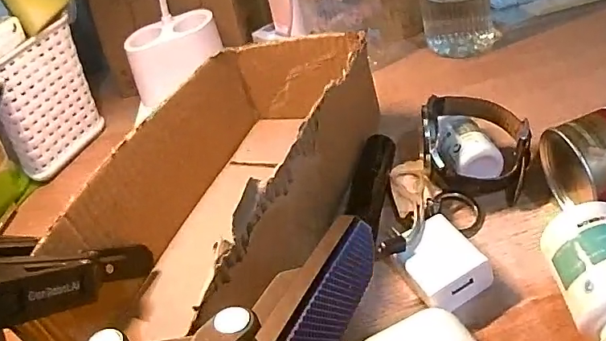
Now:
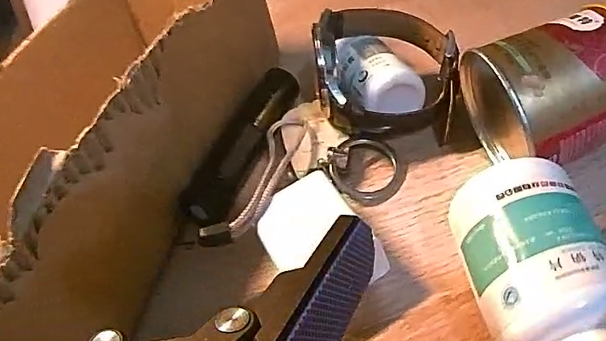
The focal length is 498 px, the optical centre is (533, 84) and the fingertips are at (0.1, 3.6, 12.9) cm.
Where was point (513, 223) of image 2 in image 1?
[588, 241]
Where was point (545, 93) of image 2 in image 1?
[604, 159]
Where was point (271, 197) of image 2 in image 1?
[400, 230]
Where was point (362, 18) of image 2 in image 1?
[457, 103]
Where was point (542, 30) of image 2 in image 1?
[599, 114]
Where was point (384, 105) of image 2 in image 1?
[471, 171]
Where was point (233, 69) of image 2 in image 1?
[353, 134]
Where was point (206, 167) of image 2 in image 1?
[340, 208]
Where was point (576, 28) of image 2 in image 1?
out of view
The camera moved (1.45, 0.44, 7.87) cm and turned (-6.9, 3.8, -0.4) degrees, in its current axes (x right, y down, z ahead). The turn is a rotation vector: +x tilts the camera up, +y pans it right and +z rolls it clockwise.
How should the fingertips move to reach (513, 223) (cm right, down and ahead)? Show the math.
In image 1: (588, 241)
Lens distortion: too large to triangulate
Depth ≈ 13.1 cm
Right of the camera = (x - centre x) × depth / focal length = (513 - 533) × 13.1 / 498 = -0.5 cm
Down from the camera = (y - centre y) × depth / focal length = (223 - 84) × 13.1 / 498 = 3.7 cm
From the fingertips = (right, down, depth) - fingertips = (-0.5, 3.7, 13.1) - (0.1, 3.6, 12.9) = (-0.6, 0.1, 0.2) cm
Is that point where the fingertips would close? yes
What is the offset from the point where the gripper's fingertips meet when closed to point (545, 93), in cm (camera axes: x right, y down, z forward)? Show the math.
In image 1: (604, 159)
Lens distortion: small
With the camera's turn undone = (604, 159) rotated by (6.9, -3.8, 0.4) degrees = (570, 99)
Parallax in x = 570 - 545 = 25 px
Pixels from centre = 570 - 533 = 37 px
Depth = (focal length × move right - pixels from centre × move ahead) / parallax = (498 × 1.45 - 37 × 7.87) / 25 = (722.1 - 291.19) / 25 = 430.91 / 25 = 17.2 cm
Right of the camera = (x - centre x) × depth / focal length = (545 - 533) × 17.2 / 498 = 0.4 cm
Down from the camera = (y - centre y) × depth / focal length = (93 - 84) × 17.2 / 498 = 0.3 cm
From the fingertips = (right, down, depth) - fingertips = (0.4, 0.3, 17.2) - (0.1, 3.6, 12.9) = (0.3, -3.3, 4.3) cm
Is that point where the fingertips would close? no
